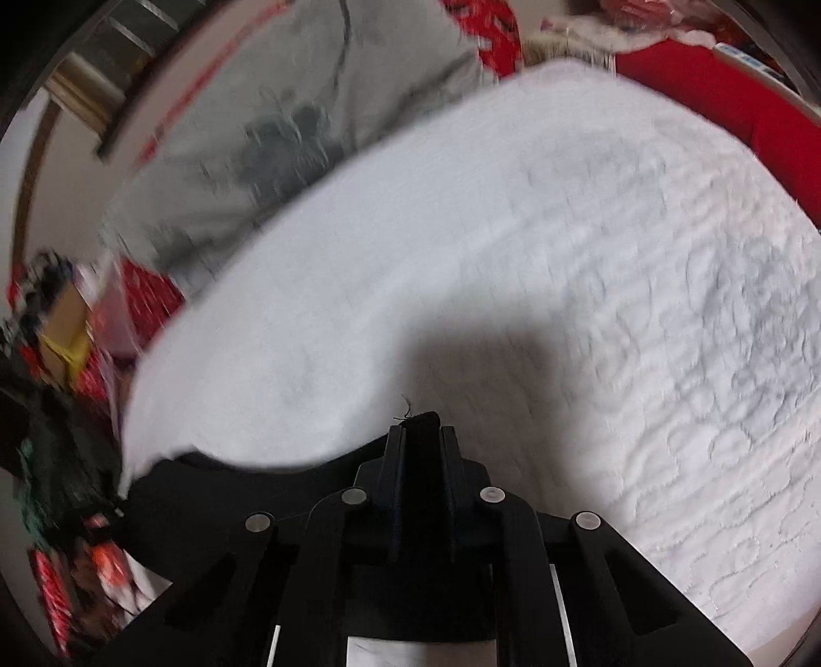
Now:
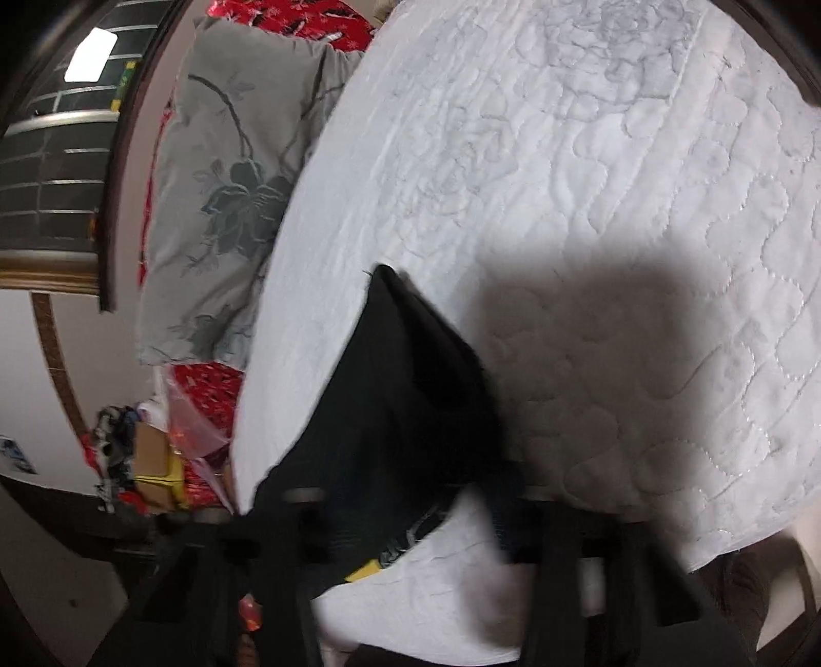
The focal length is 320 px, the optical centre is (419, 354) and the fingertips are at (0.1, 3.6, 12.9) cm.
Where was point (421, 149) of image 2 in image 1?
[533, 282]
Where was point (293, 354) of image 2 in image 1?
[260, 360]
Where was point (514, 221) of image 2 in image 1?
[584, 458]
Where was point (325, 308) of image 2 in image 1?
[324, 350]
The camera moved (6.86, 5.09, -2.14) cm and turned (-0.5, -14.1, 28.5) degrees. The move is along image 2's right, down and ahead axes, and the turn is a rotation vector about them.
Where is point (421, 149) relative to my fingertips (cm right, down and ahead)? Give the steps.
In image 1: (533, 282)
Lens distortion: significant, but it mostly cancels in the depth
Without the rotation = (533, 282) rotated by (0.5, 14.1, -28.5) degrees = (571, 199)
Parallax in x = 571 - 421 = 150 px
Pixels from centre = 571 - 419 = 152 px
Depth = (focal length × move right - pixels from centre × move ahead) / parallax = (320 × 6.86 - 152 × (-2.14)) / 150 = (2195.2 - (-325.28)) / 150 = 2520.48 / 150 = 16.8 cm
Right of the camera ≈ 0.1 cm
Down from the camera ≈ -12.7 cm
From the fingertips = (right, down, depth) - fingertips = (0.1, -12.7, 16.8) - (0.1, 3.6, 12.9) = (0.0, -16.3, 3.9) cm
Between the fingers? no
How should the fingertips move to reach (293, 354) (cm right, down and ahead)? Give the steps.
In image 1: (260, 360)
Lens distortion: small
Without the rotation = (260, 360) rotated by (0.5, 14.1, -28.5) degrees = (365, 408)
Parallax in x = 365 - 293 = 72 px
Pixels from centre = 365 - 419 = -54 px
Depth = (focal length × move right - pixels from centre × move ahead) / parallax = (320 × 6.86 - (-54) × (-2.14)) / 72 = (2195.2 - 115.56) / 72 = 2079.64 / 72 = 28.9 cm
Right of the camera ≈ -12.0 cm
Down from the camera ≈ 0.1 cm
From the fingertips = (right, down, depth) - fingertips = (-12.0, 0.1, 28.9) - (0.1, 3.6, 12.9) = (-12.1, -3.5, 16.0) cm
Between the fingers? no
